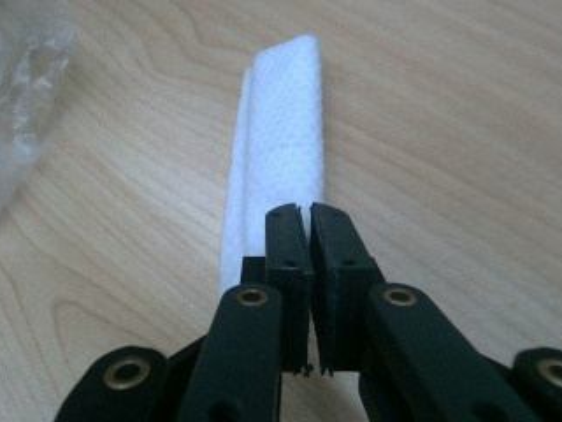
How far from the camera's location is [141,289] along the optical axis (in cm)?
12.7

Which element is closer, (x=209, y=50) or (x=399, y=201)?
(x=399, y=201)

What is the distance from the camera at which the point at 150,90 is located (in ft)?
0.542

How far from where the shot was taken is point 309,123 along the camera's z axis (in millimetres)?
138

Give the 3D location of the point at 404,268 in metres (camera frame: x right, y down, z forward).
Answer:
(0.040, 0.019, 0.126)

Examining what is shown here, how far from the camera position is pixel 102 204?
0.141 meters

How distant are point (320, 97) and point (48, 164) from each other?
0.366ft

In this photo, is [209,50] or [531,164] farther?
[209,50]

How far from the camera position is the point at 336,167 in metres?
0.143

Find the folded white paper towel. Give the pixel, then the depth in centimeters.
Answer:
[278,159], 11.8 centimeters

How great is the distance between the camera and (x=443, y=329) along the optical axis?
0.203 ft

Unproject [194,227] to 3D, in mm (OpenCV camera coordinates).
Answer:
(-31, 6, 136)

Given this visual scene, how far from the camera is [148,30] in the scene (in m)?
0.182

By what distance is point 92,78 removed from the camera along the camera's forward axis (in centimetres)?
17.1

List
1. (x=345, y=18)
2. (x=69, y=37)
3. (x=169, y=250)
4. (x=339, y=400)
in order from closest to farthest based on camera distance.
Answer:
(x=339, y=400), (x=169, y=250), (x=69, y=37), (x=345, y=18)

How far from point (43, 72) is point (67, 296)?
0.091m

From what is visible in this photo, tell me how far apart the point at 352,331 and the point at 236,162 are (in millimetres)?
85
